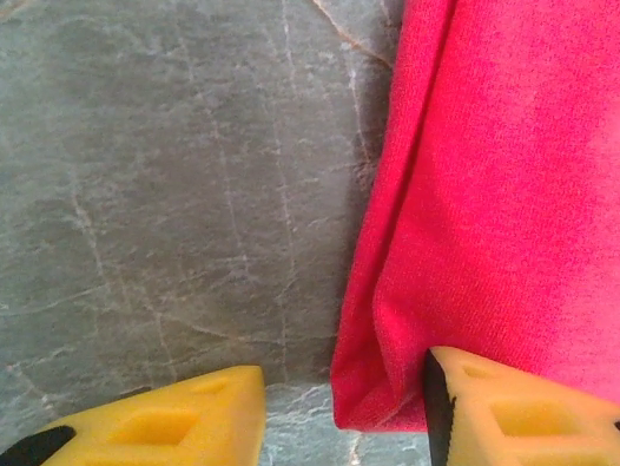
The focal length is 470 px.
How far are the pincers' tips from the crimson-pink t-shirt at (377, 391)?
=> Looks like 0.8 cm.
